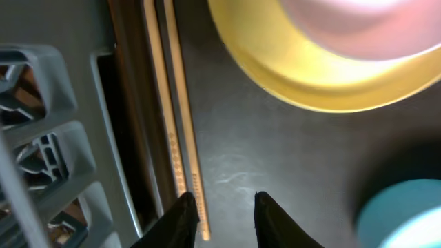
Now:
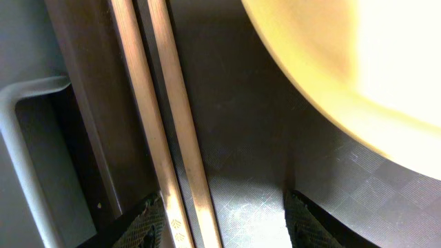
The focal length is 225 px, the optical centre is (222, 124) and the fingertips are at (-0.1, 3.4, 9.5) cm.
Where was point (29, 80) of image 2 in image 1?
[99, 49]
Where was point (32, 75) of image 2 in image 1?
[100, 46]
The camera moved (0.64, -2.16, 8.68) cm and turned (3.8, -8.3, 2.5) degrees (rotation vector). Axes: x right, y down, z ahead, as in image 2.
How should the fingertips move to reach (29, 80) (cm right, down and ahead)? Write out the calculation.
Same point in image 1: (99, 49)
Lens distortion: small
Corrected for the turn = (99, 49) rotated by (-3.8, 8.3, -2.5) degrees = (138, 74)
Parallax in x = 138 - 29 = 109 px
Pixels from centre = 138 - 222 = -84 px
Depth = (focal length * move right - pixels from centre * move ahead) / parallax = (225 * 0.64 - (-84) * 8.68) / 109 = (144 - (-729.12)) / 109 = 873.12 / 109 = 8.0 cm
Right of the camera = (x - centre x) * depth / focal length = (29 - 222) * 8.0 / 225 = -6.9 cm
Down from the camera = (y - centre y) * depth / focal length = (80 - 124) * 8.0 / 225 = -1.6 cm
Offset = (right, down, depth) - fingertips = (-6.9, -1.6, 8.0) - (-0.1, 3.4, 9.5) = (-6.8, -5.0, -1.5) cm
Would closing now pinch that exact spot? no
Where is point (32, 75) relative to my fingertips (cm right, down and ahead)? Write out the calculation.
Same point in image 1: (100, 46)
Lens distortion: small
Corrected for the turn = (100, 46) rotated by (-3.8, 8.3, -2.5) degrees = (139, 71)
Parallax in x = 139 - 32 = 107 px
Pixels from centre = 139 - 222 = -83 px
Depth = (focal length * move right - pixels from centre * move ahead) / parallax = (225 * 0.64 - (-83) * 8.68) / 107 = (144 - (-720.44)) / 107 = 864.44 / 107 = 8.1 cm
Right of the camera = (x - centre x) * depth / focal length = (32 - 222) * 8.1 / 225 = -6.8 cm
Down from the camera = (y - centre y) * depth / focal length = (75 - 124) * 8.1 / 225 = -1.8 cm
Offset = (right, down, depth) - fingertips = (-6.8, -1.8, 8.1) - (-0.1, 3.4, 9.5) = (-6.7, -5.2, -1.4) cm
Would closing now pinch that exact spot? no
